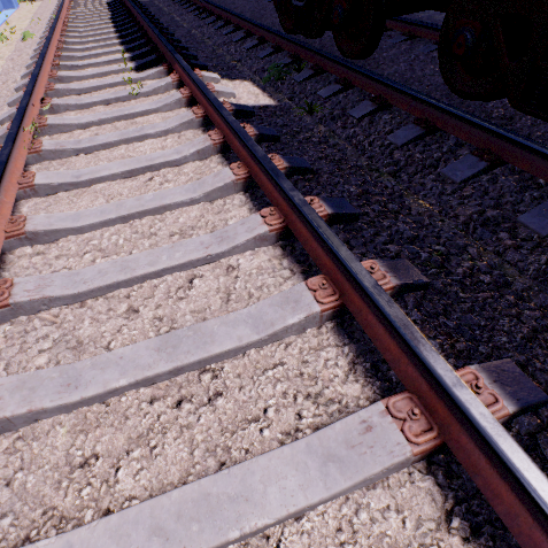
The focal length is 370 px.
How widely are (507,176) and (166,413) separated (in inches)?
120

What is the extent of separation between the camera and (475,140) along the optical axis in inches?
130

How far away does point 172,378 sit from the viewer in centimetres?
186

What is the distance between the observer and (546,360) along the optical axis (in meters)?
1.91

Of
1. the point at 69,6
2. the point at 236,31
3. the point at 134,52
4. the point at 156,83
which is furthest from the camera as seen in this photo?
the point at 69,6

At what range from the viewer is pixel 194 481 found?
4.73 feet

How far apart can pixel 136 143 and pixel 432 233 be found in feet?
10.3

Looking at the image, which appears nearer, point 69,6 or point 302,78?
point 302,78

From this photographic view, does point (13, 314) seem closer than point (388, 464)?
No

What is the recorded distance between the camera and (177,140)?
3.93m

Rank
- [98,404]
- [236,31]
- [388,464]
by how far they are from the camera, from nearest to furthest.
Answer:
[388,464] < [98,404] < [236,31]

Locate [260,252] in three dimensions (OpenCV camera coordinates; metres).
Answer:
(-0.10, -0.15, 2.51)

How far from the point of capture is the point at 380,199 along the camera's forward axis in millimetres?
2997

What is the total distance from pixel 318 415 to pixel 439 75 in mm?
4884

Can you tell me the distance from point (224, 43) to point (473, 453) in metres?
8.25

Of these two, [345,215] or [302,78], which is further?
[302,78]

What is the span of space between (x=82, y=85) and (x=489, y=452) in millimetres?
6493

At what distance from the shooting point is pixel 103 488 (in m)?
1.49

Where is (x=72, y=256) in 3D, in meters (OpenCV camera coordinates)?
(-1.47, -0.13, 2.58)

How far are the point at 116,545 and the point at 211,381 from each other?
2.39 ft

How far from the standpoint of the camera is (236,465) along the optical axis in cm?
148

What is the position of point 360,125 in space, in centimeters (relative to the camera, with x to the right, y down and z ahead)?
(92, -161, 402)

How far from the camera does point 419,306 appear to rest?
6.93ft
